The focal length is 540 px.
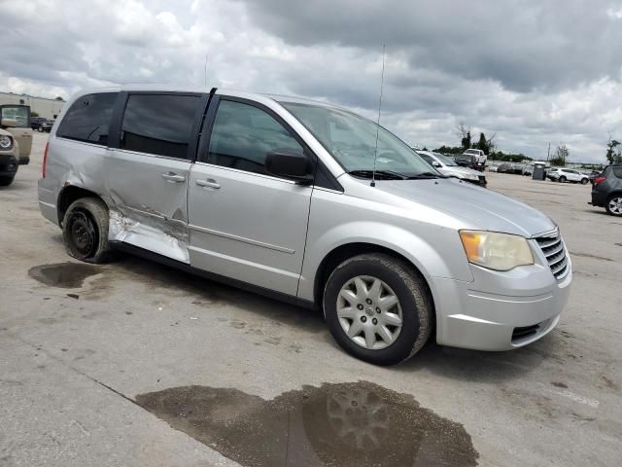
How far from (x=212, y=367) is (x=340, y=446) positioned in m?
1.10

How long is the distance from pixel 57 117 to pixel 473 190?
4.41 metres

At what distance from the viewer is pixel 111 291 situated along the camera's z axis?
15.7 ft

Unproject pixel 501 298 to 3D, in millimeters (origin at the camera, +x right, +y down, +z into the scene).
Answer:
(1155, 391, 3285)

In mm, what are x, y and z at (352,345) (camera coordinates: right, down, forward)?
(281, 764, 3695)

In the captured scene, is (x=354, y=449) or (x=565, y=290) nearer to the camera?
(x=354, y=449)

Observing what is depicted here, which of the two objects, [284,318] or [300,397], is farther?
[284,318]

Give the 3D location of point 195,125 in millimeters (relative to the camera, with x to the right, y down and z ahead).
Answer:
(-967, -902, 4562)

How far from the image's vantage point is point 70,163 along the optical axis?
18.1 ft

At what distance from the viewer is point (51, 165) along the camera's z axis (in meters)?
5.73

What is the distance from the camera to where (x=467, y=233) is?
332 centimetres

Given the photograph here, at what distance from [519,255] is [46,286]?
3897 millimetres

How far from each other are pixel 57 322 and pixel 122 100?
89.8 inches

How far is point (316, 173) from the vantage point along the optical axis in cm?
386

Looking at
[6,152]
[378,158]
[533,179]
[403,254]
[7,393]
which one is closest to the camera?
[7,393]

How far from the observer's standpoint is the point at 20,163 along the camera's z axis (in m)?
11.0

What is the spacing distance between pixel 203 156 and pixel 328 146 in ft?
3.64

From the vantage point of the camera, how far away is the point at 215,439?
8.72 ft

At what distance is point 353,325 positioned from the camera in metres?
3.68

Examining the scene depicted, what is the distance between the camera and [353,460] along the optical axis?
101 inches

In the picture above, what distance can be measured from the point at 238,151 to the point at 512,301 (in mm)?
2306

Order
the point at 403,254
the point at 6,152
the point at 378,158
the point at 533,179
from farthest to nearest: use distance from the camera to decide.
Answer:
the point at 533,179, the point at 6,152, the point at 378,158, the point at 403,254

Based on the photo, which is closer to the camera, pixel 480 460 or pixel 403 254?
pixel 480 460
